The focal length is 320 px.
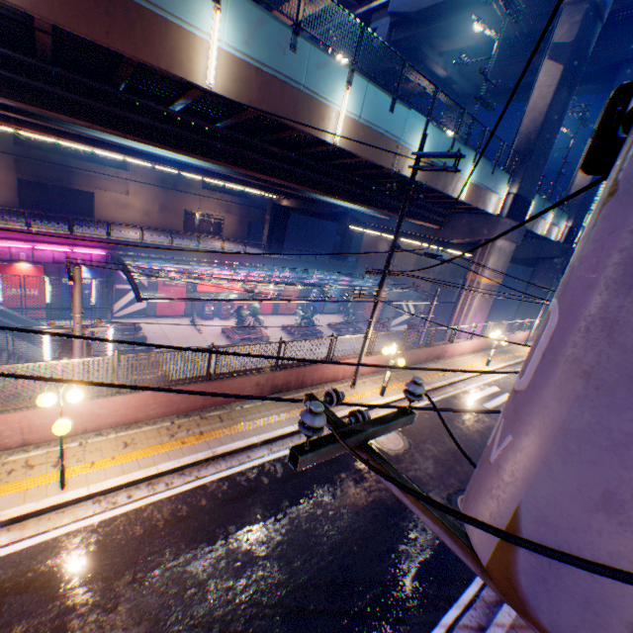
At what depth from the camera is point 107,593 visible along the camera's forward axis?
5434 mm

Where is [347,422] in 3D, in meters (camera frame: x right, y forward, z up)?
(0.22, 2.22, -0.74)

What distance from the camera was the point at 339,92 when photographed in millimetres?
11539

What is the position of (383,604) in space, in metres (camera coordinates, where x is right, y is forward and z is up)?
(1.31, 6.20, -5.65)

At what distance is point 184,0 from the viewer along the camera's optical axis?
806 centimetres

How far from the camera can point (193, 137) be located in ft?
39.3

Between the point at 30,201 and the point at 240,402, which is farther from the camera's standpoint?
the point at 30,201

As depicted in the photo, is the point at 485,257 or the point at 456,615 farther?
the point at 485,257

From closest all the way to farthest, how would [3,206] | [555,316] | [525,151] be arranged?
[555,316], [525,151], [3,206]

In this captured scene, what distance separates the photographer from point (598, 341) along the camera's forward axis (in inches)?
33.4

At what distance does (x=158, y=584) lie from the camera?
573 centimetres

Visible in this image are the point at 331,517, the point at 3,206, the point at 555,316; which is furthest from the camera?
the point at 3,206

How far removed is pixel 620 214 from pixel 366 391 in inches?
527

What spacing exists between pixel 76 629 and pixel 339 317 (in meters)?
40.6

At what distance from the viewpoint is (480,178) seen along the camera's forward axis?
19031 mm

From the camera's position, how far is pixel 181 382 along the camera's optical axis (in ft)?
30.7

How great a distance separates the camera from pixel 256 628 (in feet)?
17.8

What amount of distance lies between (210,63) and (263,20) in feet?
7.18

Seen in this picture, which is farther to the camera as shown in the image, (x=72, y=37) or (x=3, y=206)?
(x=3, y=206)

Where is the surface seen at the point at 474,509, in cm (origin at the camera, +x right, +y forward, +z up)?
(59, 119, -73)

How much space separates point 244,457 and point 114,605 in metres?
4.00

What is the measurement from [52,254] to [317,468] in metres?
27.2

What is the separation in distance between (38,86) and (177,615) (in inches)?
536
